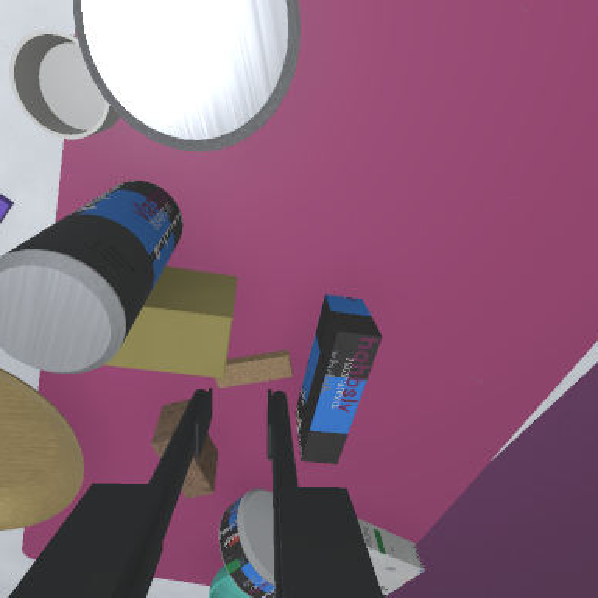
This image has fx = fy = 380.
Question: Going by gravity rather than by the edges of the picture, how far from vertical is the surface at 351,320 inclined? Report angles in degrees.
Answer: 0 deg.

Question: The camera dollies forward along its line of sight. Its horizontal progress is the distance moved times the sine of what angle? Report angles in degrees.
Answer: 28 deg.

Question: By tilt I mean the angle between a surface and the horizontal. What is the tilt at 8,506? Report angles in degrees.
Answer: 32 deg.

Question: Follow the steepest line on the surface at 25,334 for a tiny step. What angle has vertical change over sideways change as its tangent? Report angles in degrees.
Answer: 0 deg.

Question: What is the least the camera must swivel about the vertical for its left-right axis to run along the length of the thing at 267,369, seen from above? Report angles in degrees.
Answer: 8 deg.

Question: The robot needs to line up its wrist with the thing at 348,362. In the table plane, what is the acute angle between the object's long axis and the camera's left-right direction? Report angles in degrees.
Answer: 79 deg.

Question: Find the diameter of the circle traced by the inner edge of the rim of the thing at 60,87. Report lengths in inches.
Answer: 1.8 inches.

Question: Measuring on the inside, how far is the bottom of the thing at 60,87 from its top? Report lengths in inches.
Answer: 0.9 inches.

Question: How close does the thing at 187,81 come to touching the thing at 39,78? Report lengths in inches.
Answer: 0.9 inches.

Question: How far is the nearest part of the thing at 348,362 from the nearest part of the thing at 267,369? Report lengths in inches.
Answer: 0.4 inches.

